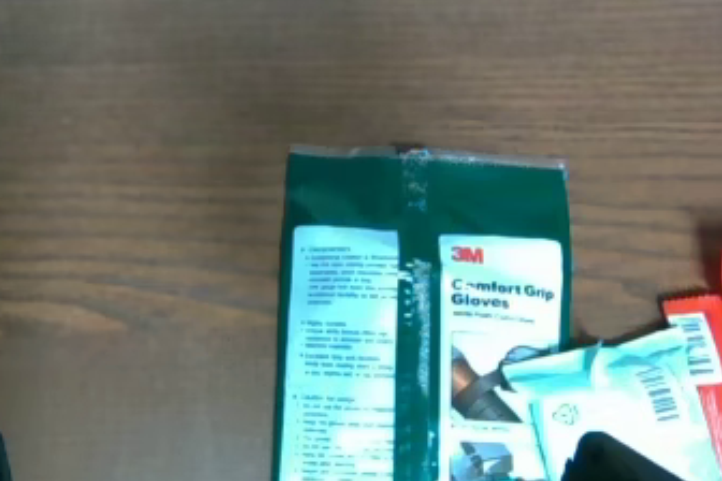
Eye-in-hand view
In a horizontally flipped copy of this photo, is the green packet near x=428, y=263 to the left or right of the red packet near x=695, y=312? right
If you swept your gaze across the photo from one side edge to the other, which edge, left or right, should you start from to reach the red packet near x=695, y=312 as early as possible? right
